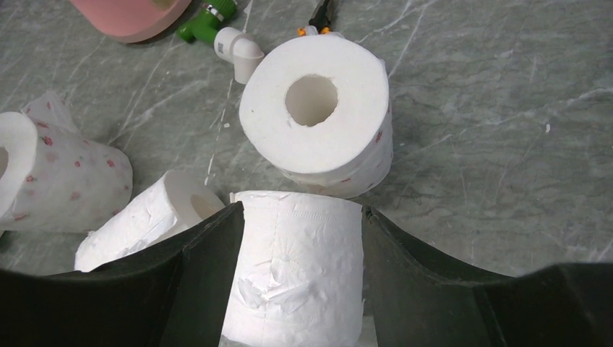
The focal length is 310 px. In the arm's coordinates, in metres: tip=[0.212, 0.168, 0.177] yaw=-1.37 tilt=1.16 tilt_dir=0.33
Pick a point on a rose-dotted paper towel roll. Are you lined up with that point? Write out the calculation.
Rose-dotted paper towel roll: at (316, 115)
Where the gripper would land if it went straight down: (334, 226)
Offset right in the image ≈ -0.015 m
Offset up in the image ≈ 0.090 m
Image right, in the arm's axes = (cos(yaw), sin(yaw)) = (cos(-1.37), sin(-1.37)) = (0.199, -0.980)
Image up, in the arm's axes = (-sin(yaw), cos(yaw)) = (0.980, 0.199)
Move = offset right × image right + offset up × image up = -0.015 × (0.199, -0.980) + 0.090 × (0.980, 0.199) = (0.085, 0.033) m
Goal = tip + move = (0.212, 0.168) + (0.085, 0.033) = (0.297, 0.201) m
Length of the move = √(0.085² + 0.033²) = 0.091 m
Lined up (within 0.02 m)? 0.091 ≥ 0.02, so no
